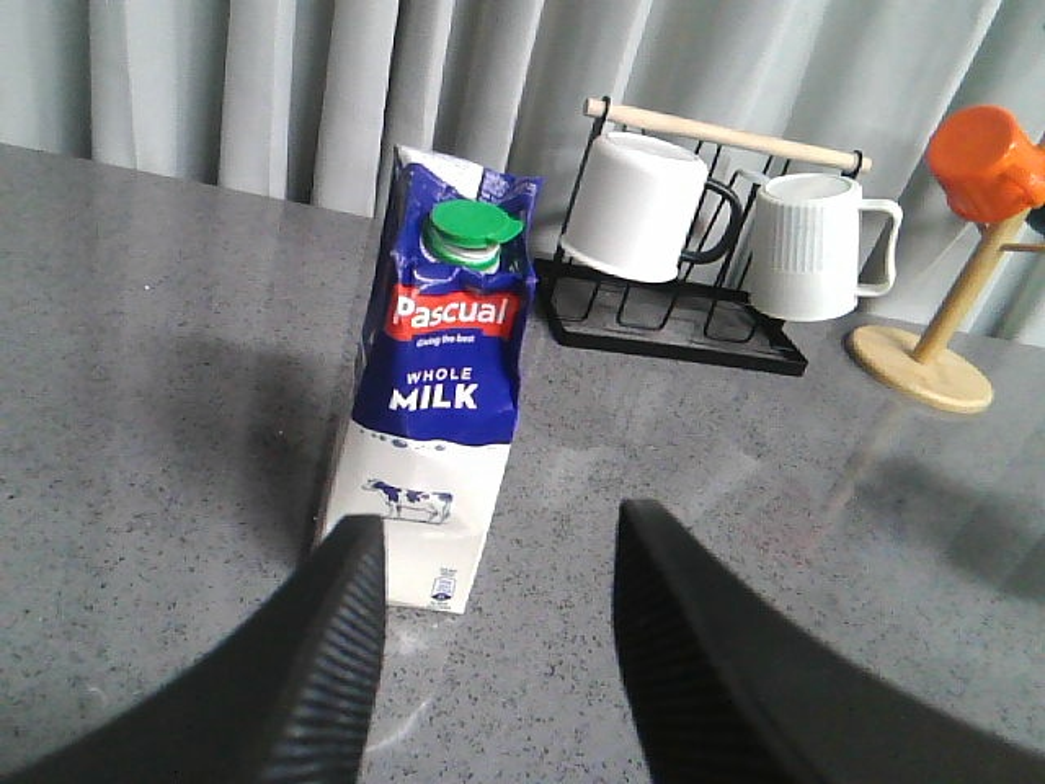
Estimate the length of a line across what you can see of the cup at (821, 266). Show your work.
Real size ≈ 11.5 cm
Endpoints: (820, 319), (823, 174)
Size in pixels = √((823 − 820)² + (319 − 174)²) = 145 px
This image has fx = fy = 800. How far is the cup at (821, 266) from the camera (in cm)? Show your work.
Depth = focal length × real size ÷ size in pixels = 800 × 11.5 ÷ 145 = 63.4 cm
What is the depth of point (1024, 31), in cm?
69.5
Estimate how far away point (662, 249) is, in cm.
59.0
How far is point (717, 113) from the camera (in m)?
0.74
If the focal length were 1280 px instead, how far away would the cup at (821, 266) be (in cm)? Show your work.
Depth = focal length × real size ÷ size in pixels = 1280 × 11.5 ÷ 145 = 101.5 cm
